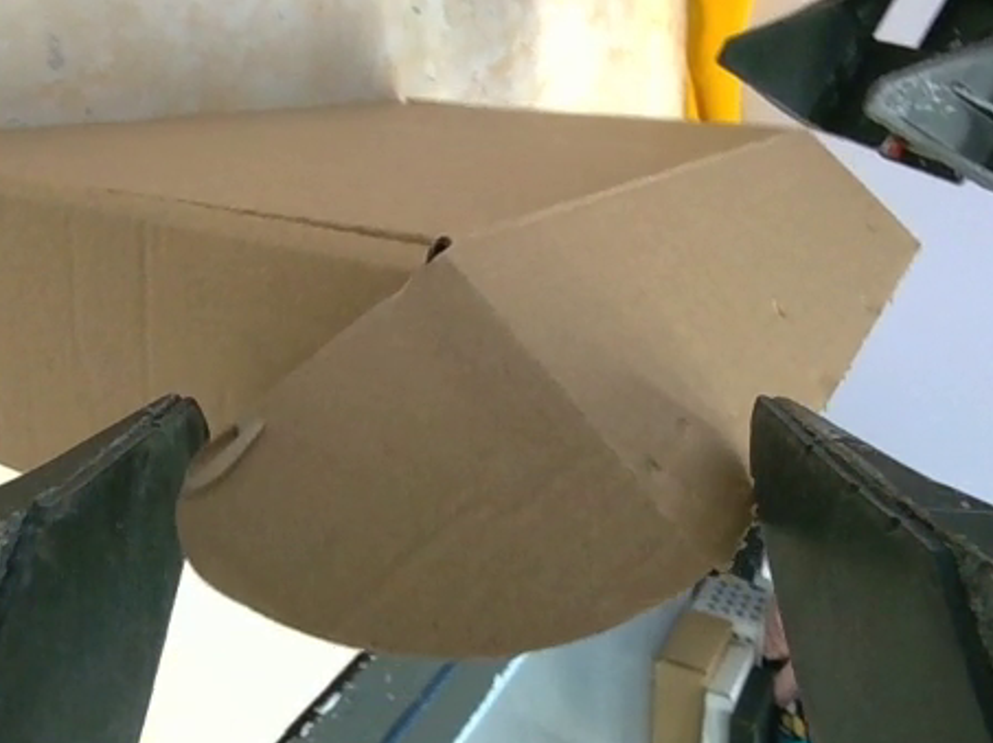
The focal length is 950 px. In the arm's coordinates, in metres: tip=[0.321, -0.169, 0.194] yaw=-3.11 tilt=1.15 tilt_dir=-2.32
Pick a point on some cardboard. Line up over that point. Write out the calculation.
Cardboard: at (474, 489)
Spot straight below the gripper: (473, 421)
Error right in the picture ≈ -0.018 m
Error up in the picture ≈ -0.003 m
Picture right, in the arm's axes = (cos(yaw), sin(yaw)) = (cos(-3.11), sin(-3.11)) = (-1.000, -0.032)
Picture up, in the arm's axes = (-sin(yaw), cos(yaw)) = (0.032, -1.000)
Move = error right × picture right + error up × picture up = -0.018 × (-1.000, -0.032) + (-0.003) × (0.032, -1.000) = (0.018, 0.004) m
New position = tip + move = (0.321, -0.169) + (0.018, 0.004) = (0.339, -0.165) m
Length of the move = √(0.018² + 0.004²) = 0.018 m
Lined up to begin with (within 0.02 m)? 0.018 < 0.02, so yes
